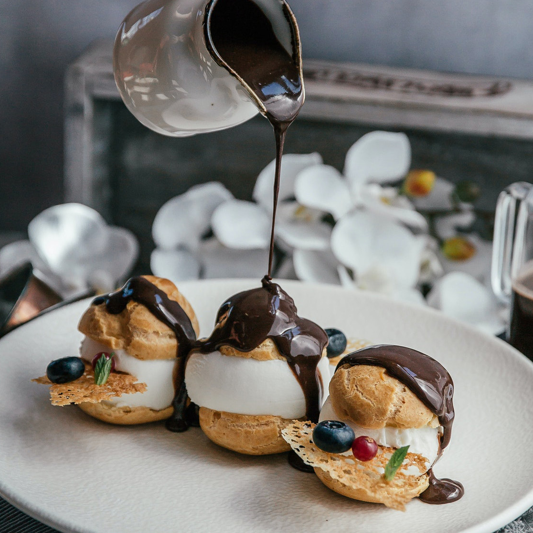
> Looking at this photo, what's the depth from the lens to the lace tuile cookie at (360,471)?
18.4 in
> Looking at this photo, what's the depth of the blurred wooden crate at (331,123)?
28.8 in
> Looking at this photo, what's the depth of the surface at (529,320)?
23.1 in
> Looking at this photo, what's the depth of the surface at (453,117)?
27.7 in
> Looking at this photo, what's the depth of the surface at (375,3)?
30.7 in
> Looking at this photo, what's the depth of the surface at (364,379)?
18.9 in
